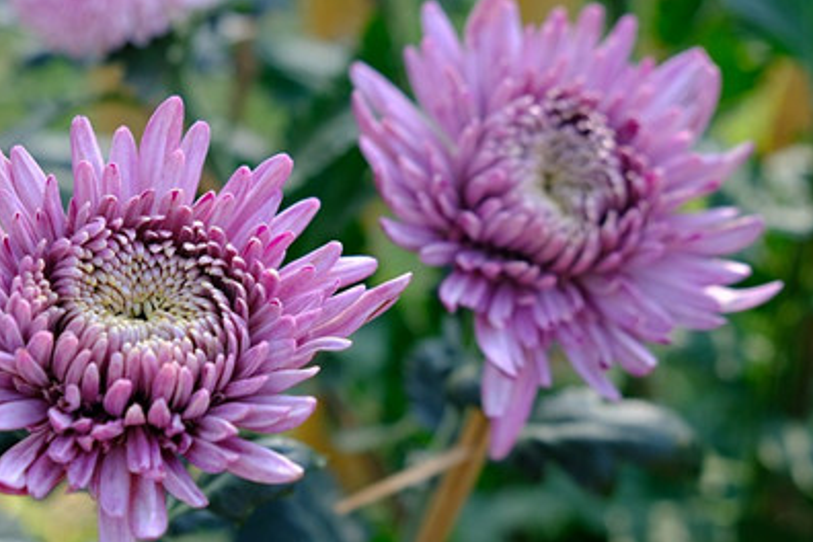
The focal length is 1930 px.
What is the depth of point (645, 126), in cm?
40.9
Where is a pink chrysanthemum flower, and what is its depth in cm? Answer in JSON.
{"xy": [132, 321], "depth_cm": 34.9}
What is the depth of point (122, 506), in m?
0.339
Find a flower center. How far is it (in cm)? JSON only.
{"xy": [146, 292], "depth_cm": 35.3}
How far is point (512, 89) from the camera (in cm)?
40.9
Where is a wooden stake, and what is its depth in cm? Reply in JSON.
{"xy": [438, 520], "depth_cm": 45.5}
